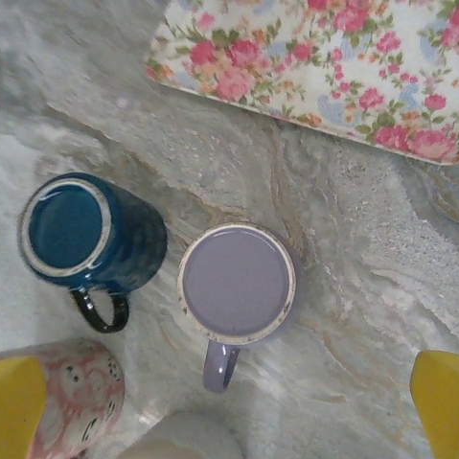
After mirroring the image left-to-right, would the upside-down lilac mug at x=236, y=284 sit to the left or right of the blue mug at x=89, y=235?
left
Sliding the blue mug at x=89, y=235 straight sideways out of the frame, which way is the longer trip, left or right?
right
